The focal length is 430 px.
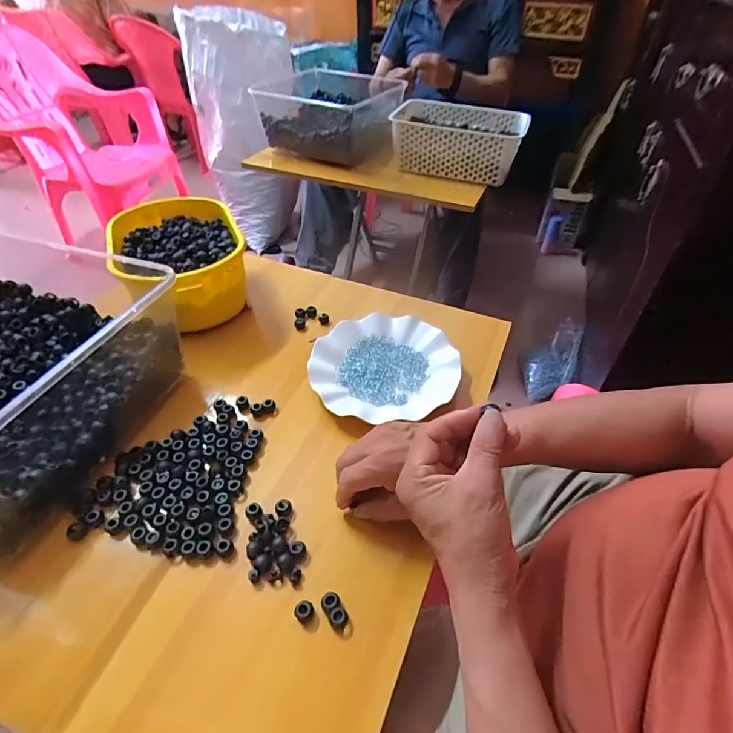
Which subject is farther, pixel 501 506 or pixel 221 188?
pixel 221 188

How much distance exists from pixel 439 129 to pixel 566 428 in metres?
0.785

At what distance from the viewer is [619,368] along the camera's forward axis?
2.462 feet

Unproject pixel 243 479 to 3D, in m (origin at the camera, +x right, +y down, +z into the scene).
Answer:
(-0.123, 0.114, 0.438)

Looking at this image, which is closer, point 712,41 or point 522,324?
point 712,41

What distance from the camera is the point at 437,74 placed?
1415 mm

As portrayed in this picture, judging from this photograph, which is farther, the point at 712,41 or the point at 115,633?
the point at 712,41

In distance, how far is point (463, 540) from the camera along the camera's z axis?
27.6 cm

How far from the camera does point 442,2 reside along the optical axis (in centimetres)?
151.8

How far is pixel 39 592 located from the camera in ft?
1.250

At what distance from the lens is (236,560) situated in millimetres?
388

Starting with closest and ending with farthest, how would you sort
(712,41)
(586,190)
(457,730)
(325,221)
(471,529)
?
(471,529)
(457,730)
(712,41)
(325,221)
(586,190)

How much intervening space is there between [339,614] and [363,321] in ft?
1.183

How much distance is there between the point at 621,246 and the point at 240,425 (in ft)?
6.166

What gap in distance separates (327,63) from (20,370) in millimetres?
1710

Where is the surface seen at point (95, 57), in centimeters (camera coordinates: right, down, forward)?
(-120.8, -138.7, 198.3)

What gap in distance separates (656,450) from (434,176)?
2.757ft

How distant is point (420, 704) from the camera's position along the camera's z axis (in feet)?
1.234

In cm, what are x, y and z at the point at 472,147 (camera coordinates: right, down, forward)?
(24.2, -49.4, 95.8)

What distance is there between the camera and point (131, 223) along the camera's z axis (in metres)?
0.669

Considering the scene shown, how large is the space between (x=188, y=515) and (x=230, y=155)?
1.519 m

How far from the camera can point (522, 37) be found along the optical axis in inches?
66.43

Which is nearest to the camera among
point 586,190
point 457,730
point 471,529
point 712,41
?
point 471,529
